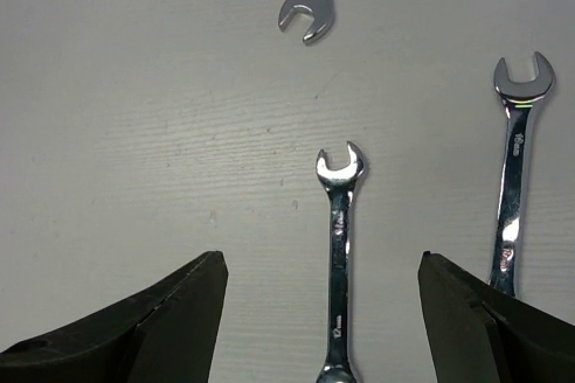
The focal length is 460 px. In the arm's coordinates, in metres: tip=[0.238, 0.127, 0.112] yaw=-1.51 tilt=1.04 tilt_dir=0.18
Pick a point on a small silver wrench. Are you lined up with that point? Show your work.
Small silver wrench: at (339, 277)
Spot straight below the gripper: (363, 270)
Offset right in the picture ≈ -0.013 m
Offset up in the picture ≈ -0.004 m
Picture right, in the arm's axes = (cos(yaw), sin(yaw)) = (cos(-1.51), sin(-1.51)) = (0.061, -0.998)
Picture up, in the arm's axes = (-sin(yaw), cos(yaw)) = (0.998, 0.061)
Move = offset right × picture right + offset up × picture up = -0.013 × (0.061, -0.998) + (-0.004) × (0.998, 0.061) = (-0.005, 0.013) m
Goal = tip + move = (0.238, 0.127) + (-0.005, 0.013) = (0.233, 0.140) m
Distance to move = √((-0.005)² + 0.013²) = 0.014 m
Lined up (within 0.02 m)? 0.014 < 0.02, so yes
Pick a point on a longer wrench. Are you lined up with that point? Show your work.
Longer wrench: at (514, 195)
Spot straight below the gripper: (363, 270)
Offset right in the picture ≈ 0.082 m
Offset up in the picture ≈ 0.039 m
Picture right, in the arm's axes = (cos(yaw), sin(yaw)) = (cos(-1.51), sin(-1.51)) = (0.061, -0.998)
Picture up, in the arm's axes = (-sin(yaw), cos(yaw)) = (0.998, 0.061)
Move = offset right × picture right + offset up × picture up = 0.082 × (0.061, -0.998) + 0.039 × (0.998, 0.061) = (0.044, -0.079) m
Goal = tip + move = (0.238, 0.127) + (0.044, -0.079) = (0.282, 0.048) m
Distance to move = √(0.044² + (-0.079)²) = 0.090 m
Lined up (within 0.02 m)? 0.090 ≥ 0.02, so no
